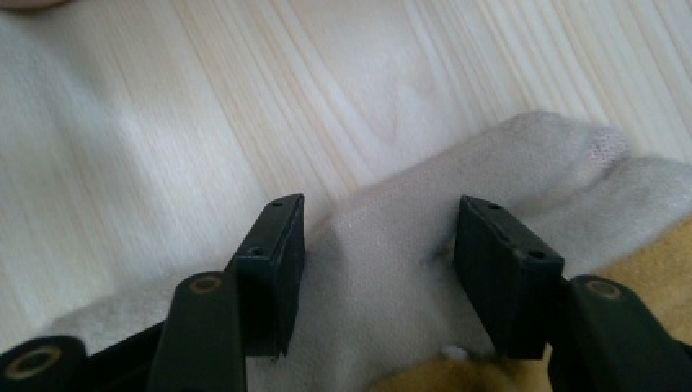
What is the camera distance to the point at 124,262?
11.5cm

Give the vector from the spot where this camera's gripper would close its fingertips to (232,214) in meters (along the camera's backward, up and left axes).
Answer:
(-0.007, 0.000, 0.047)

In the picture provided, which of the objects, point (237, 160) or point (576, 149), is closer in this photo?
point (576, 149)

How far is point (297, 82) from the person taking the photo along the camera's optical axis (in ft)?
0.409

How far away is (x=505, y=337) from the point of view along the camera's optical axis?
0.222ft

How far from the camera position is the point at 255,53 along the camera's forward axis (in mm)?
124

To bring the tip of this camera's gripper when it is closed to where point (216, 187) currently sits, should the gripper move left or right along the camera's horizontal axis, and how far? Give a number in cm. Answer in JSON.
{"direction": "left", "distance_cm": 5.2}

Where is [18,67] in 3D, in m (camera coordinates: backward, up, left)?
(-0.117, 0.042, 0.108)

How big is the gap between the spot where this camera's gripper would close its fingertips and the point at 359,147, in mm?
27

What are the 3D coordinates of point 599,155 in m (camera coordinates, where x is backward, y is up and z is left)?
(-0.099, 0.011, -0.072)

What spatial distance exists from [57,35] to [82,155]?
0.042 m

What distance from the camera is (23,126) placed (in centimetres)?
11.6

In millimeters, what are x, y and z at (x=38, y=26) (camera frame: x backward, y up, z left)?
(-119, 57, 103)

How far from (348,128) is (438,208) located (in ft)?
0.156

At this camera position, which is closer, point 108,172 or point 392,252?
point 392,252

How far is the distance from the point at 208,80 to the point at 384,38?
0.064 meters

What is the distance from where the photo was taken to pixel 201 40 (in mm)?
123

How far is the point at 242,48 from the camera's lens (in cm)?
12.4

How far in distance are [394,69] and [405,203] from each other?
5.8cm

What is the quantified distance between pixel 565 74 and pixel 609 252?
7.8cm

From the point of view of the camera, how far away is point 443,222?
9.3 centimetres

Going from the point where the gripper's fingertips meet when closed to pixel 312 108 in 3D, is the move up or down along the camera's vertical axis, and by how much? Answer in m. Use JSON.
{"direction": "up", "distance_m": 0.037}

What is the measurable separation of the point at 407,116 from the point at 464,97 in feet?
0.075

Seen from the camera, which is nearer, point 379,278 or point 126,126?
point 379,278

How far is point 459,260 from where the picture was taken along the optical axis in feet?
0.293
